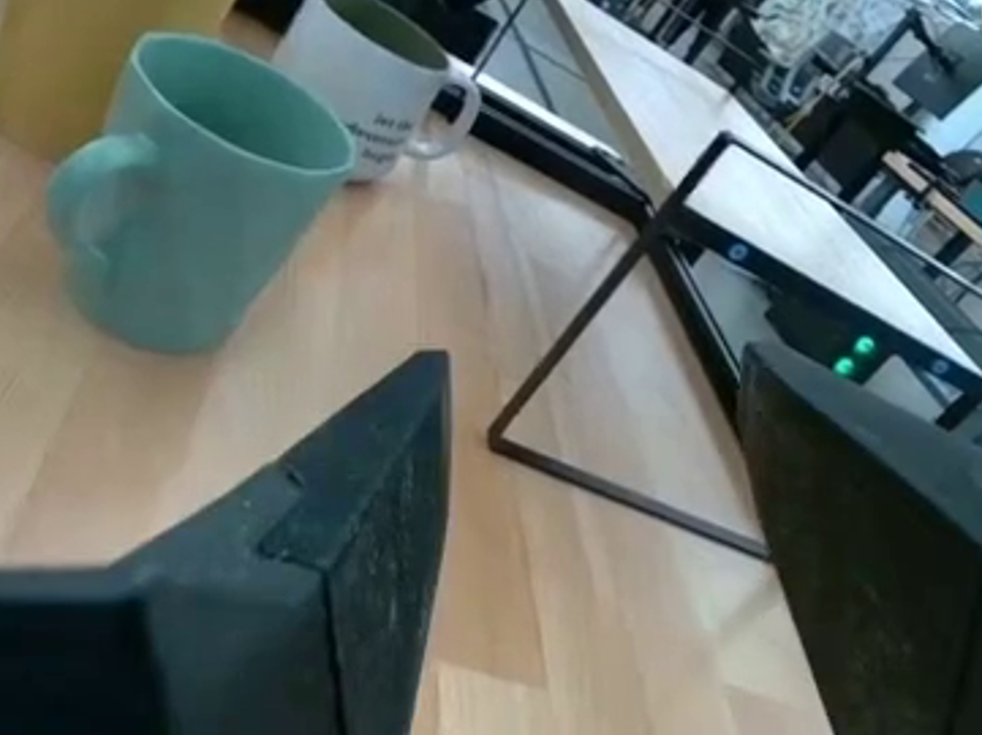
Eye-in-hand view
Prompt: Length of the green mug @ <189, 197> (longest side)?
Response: In the real world, the longest dimension of the green mug @ <189, 197> is about 0.117 m.

